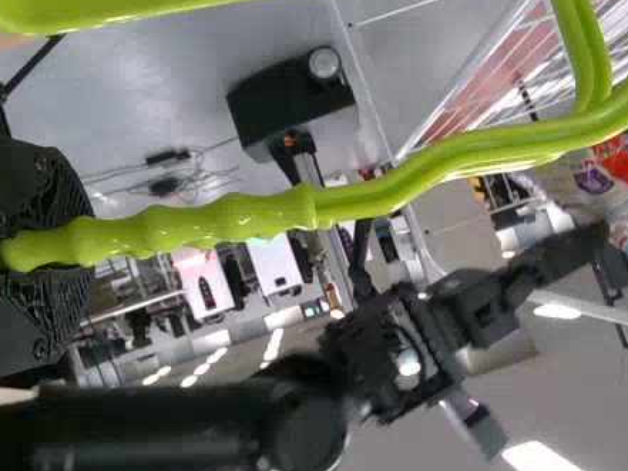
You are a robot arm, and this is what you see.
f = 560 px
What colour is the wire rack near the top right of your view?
White.
How far do you reckon the spot at pixel (79, 453) is from the green basket handle at (244, 215)?
11.9 in
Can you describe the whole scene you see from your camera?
The view is tilted, showing a bright indoor room with a pale floor, white tables and rows of ceiling lights. A glossy handle runs across the foreground, with one end at a black gripper pad. Behind it are black robot arm parts, a white wire rack and some cables on the floor.
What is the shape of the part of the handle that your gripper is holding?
It is a long, rounded bar with wavy bumps along it, like finger grips.
I need to know: is the spot at pixel (86, 419) nearer the camera than the green basket handle at (244, 215) is? Write 1 for yes and 0 for no.
0
